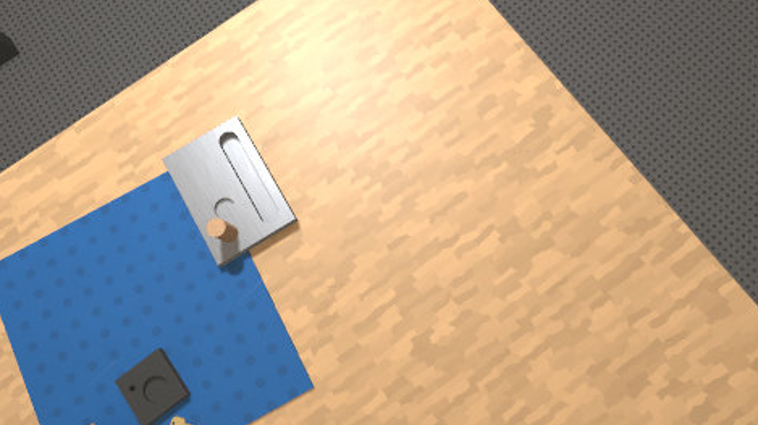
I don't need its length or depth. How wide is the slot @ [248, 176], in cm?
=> 3
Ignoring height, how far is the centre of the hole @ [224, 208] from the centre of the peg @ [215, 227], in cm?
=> 4
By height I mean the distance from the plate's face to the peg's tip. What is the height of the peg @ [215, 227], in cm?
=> 4
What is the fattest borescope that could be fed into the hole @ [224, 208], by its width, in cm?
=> 3
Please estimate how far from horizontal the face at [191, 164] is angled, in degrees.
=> 0
